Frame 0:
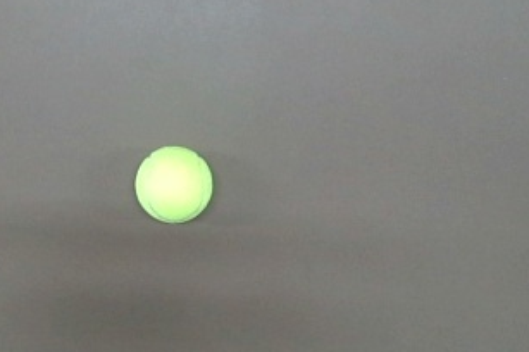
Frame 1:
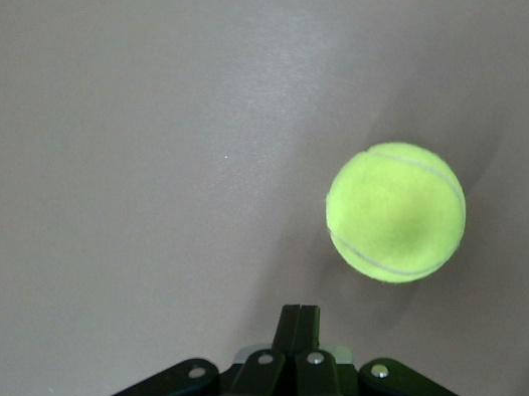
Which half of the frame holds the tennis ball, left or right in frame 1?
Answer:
Right
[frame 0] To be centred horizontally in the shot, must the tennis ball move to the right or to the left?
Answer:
Right
